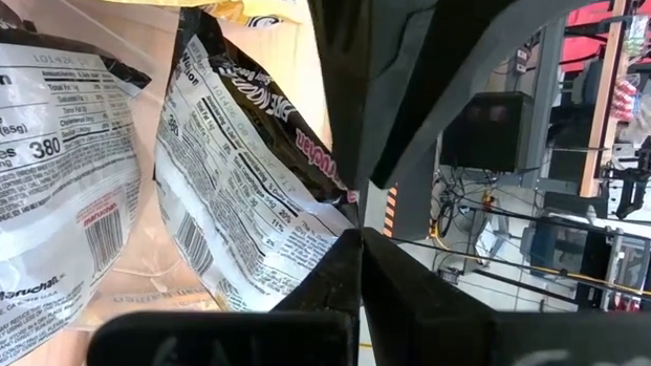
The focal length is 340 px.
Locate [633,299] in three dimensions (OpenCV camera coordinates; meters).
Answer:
(1.751, 0.661, 1.915)

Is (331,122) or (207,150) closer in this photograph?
(331,122)

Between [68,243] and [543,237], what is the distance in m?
3.007

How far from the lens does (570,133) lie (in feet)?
6.909

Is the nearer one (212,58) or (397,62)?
(397,62)

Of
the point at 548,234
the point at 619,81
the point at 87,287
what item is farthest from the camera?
the point at 548,234

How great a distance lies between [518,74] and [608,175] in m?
0.840

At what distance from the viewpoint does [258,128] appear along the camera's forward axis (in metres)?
0.123

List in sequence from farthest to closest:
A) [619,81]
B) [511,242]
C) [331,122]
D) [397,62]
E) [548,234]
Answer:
[511,242], [548,234], [619,81], [331,122], [397,62]

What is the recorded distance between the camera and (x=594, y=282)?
2.045 metres

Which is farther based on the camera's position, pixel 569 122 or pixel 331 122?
pixel 569 122

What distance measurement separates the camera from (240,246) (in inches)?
5.17

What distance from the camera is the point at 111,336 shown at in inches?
1.38

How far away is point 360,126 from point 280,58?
9.47 inches

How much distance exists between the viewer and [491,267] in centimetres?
282.8

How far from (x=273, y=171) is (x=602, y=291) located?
259.8 centimetres

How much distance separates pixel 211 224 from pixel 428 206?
219.5cm

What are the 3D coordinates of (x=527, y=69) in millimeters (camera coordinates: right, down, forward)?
(1351, -756, 2253)

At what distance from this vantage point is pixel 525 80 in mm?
2246

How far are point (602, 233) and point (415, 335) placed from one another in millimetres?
2777

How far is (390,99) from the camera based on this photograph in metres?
0.081

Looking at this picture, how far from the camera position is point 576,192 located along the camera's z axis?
197.0 cm

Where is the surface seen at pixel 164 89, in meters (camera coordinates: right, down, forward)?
(-0.111, -0.064, 0.232)
